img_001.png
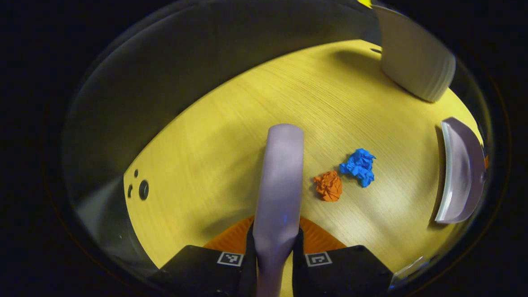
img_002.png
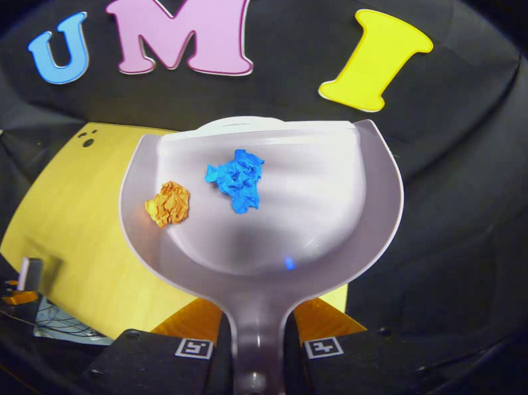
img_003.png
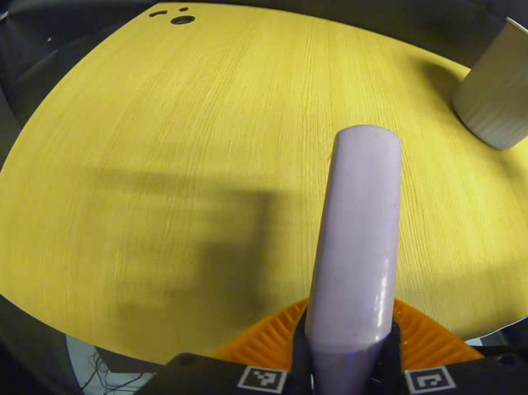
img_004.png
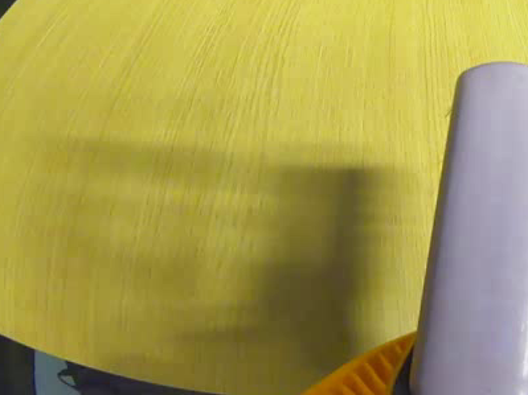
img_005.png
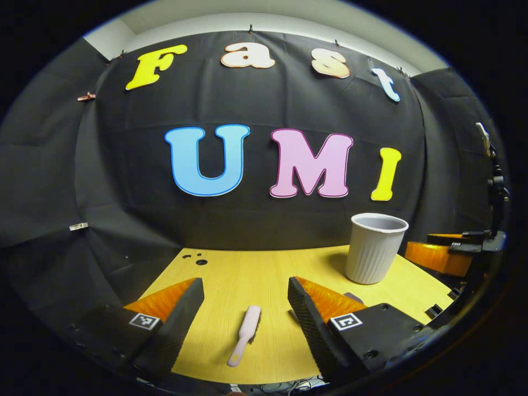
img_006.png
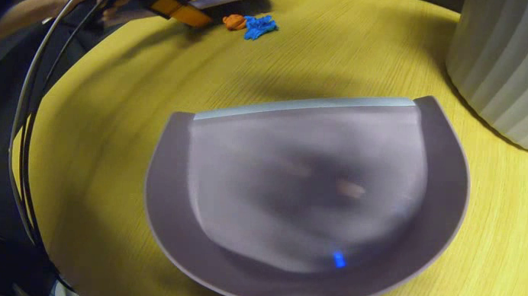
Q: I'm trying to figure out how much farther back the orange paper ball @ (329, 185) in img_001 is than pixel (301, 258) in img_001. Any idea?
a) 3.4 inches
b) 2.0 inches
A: a
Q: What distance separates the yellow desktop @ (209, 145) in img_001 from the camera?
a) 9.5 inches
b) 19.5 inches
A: a
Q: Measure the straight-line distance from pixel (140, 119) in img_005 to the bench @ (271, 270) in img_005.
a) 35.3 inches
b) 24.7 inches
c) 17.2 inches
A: a
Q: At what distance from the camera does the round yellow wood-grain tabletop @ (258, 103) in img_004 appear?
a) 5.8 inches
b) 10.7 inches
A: b
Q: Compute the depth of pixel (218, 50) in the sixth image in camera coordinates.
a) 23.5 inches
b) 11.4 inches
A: b
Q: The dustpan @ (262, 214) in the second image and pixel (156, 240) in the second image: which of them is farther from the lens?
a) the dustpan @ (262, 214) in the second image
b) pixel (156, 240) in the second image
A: a
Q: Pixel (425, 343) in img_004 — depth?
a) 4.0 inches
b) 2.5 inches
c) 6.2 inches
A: a
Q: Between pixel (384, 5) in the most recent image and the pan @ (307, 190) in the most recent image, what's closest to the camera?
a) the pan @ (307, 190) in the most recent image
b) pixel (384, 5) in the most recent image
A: a
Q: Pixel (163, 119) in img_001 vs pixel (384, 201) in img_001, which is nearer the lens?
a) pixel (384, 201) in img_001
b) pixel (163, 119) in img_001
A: a
